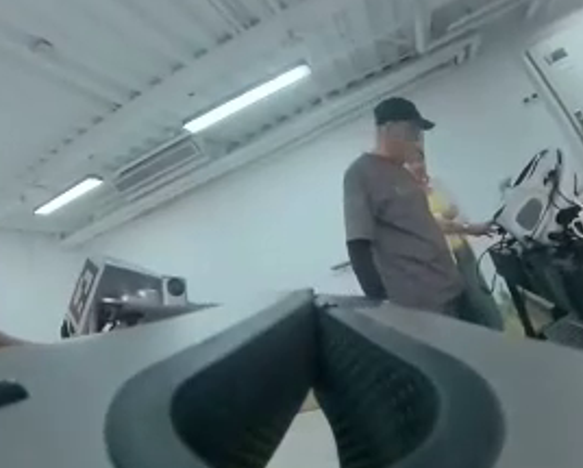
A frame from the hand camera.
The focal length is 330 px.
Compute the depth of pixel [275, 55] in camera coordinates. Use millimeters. Roughly 2407 mm
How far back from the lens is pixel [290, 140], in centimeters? Roughly 344.8 cm
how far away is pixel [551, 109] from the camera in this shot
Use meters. Roughly 2.459 m
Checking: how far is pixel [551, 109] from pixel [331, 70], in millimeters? Roughly 2183 mm
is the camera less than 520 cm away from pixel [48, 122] Yes
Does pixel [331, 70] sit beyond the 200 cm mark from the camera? Yes
